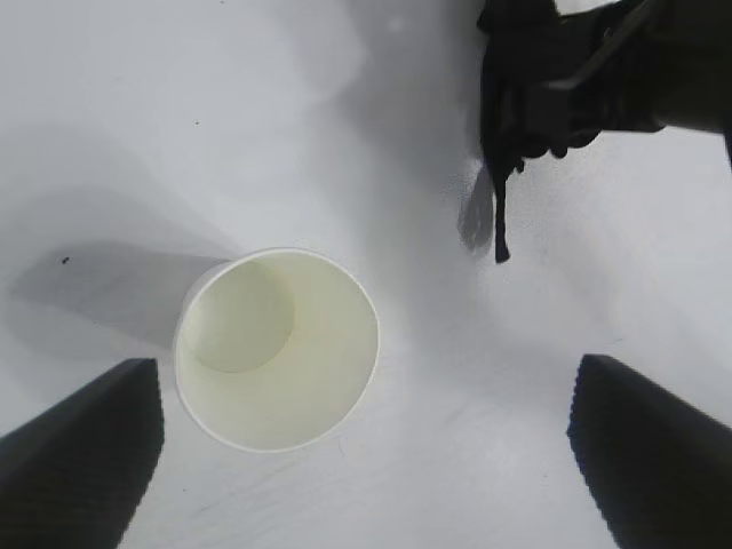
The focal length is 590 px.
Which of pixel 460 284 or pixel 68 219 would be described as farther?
pixel 460 284

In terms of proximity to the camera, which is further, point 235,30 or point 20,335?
point 235,30

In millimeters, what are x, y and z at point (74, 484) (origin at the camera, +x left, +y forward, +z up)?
(45, 90, -34)

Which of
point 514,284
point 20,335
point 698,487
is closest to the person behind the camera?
point 698,487

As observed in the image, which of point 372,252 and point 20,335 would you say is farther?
point 372,252

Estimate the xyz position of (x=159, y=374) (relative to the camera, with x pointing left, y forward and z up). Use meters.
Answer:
(0.093, 0.257, -0.050)

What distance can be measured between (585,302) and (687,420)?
0.276 m

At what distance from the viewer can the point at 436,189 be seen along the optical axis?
0.310 metres

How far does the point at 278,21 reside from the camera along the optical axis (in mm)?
270

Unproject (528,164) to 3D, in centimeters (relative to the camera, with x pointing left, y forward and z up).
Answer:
(-8.7, 33.3, 5.3)

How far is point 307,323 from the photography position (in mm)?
278

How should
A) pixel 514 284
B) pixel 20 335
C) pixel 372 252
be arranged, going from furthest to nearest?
1. pixel 514 284
2. pixel 372 252
3. pixel 20 335

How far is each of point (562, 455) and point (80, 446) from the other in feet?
1.065

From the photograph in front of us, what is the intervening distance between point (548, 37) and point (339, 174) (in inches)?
4.49

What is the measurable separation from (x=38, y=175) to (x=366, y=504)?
0.216m

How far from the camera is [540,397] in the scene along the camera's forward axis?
1.145 feet

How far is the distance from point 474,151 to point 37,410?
0.237 meters

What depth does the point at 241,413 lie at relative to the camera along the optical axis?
226mm

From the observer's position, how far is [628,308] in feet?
1.222

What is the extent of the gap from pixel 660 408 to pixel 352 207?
0.209 meters

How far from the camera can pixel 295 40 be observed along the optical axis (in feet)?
0.899

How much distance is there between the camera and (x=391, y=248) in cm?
30.2

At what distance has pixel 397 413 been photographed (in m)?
0.309
